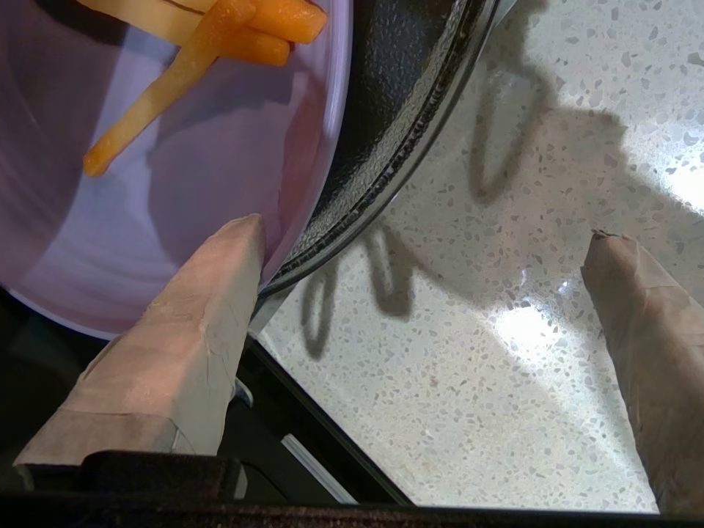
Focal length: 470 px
How far do you reckon pixel (x=287, y=101) is from pixel (x=424, y=238)? (Unit: cm) Format: JSON
Answer:
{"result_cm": 8.5}
What distance separates pixel (x=100, y=174) from pixel (x=235, y=182)? (Unit: cm) Format: JSON
Answer:
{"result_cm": 6.9}
Camera distance of pixel (x=627, y=162)? (Unit: cm) Format: JSON
Answer:
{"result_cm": 15.8}
quick q: pixel (x=100, y=174) farther from cam than pixel (x=287, y=101)? Format: JSON
Answer:
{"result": true}
